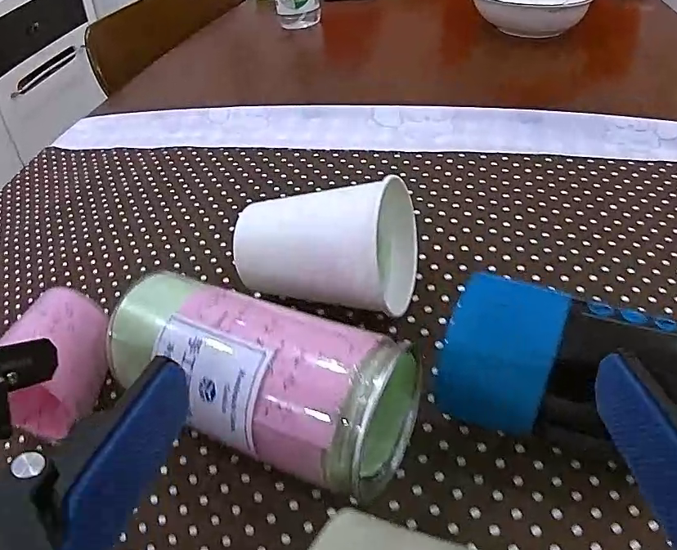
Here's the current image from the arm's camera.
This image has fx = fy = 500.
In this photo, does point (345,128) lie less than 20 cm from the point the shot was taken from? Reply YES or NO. NO
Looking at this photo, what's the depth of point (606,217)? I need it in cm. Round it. Estimated at 30 cm.
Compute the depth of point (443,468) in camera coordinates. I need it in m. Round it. Somewhere near 0.21 m.
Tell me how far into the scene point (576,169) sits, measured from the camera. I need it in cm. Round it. About 34 cm from the camera.
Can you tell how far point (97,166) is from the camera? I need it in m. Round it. Estimated at 0.46 m.
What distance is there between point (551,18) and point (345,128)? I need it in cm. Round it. I'd say 32 cm.
